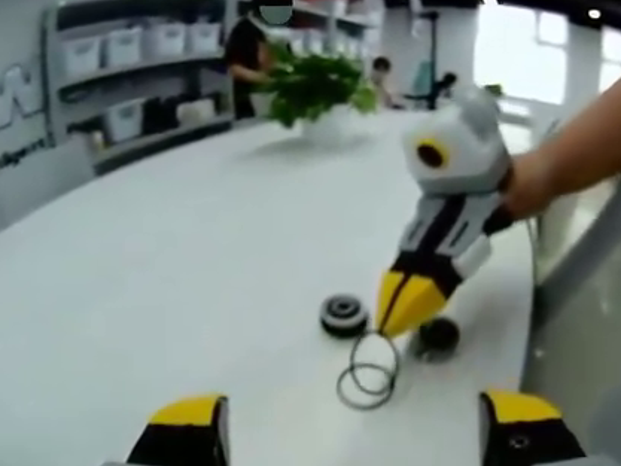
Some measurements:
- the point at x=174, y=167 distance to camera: 855mm
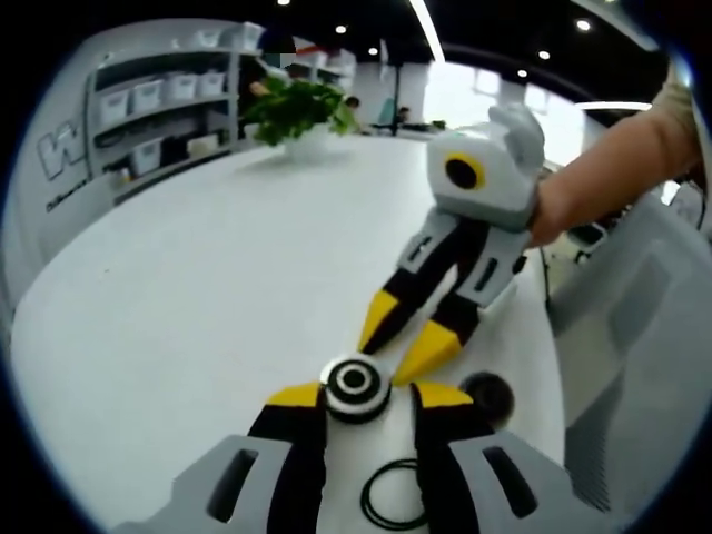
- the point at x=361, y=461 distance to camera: 103mm
